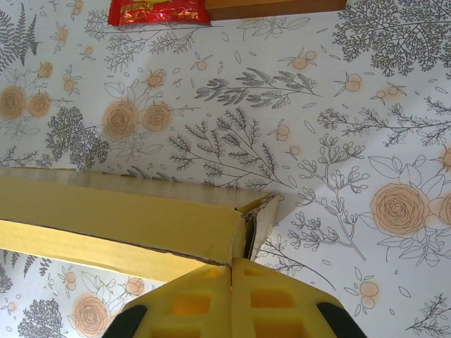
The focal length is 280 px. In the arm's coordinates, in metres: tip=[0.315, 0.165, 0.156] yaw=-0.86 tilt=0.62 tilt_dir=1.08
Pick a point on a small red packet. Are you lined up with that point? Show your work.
Small red packet: pixel (158, 12)
Going straight down, the gripper lands at: (272, 233)
Offset right in the image ~ -0.097 m
Offset up in the image ~ 0.206 m
Image right, in the arm's axes = (cos(yaw), sin(yaw)) = (cos(-0.86), sin(-0.86)) = (0.652, -0.758)
Image up, in the arm's axes = (-sin(yaw), cos(yaw)) = (0.758, 0.652)
Move = offset right * image right + offset up * image up = -0.097 * (0.652, -0.758) + 0.206 * (0.758, 0.652) = (0.093, 0.208) m
Goal = tip + move = (0.315, 0.165) + (0.093, 0.208) = (0.408, 0.373) m
Distance to move = sqrt(0.093**2 + 0.208**2) = 0.228 m
Lined up (within 0.02 m)? 0.228 >= 0.02, so no
